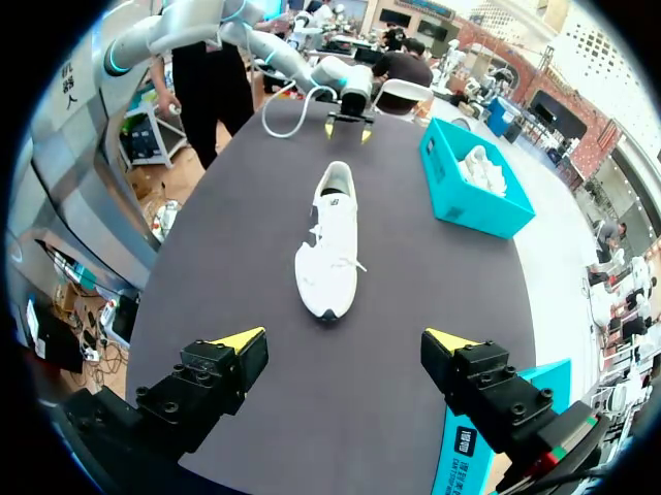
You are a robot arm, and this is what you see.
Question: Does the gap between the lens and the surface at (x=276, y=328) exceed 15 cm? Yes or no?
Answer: yes

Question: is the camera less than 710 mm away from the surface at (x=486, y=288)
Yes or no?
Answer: yes

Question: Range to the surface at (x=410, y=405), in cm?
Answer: around 30.5 cm

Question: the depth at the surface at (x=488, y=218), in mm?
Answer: around 496 mm

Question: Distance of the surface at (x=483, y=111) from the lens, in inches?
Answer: around 133.7 in

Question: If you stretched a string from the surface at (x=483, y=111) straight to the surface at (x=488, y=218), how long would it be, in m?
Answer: around 5.059 m

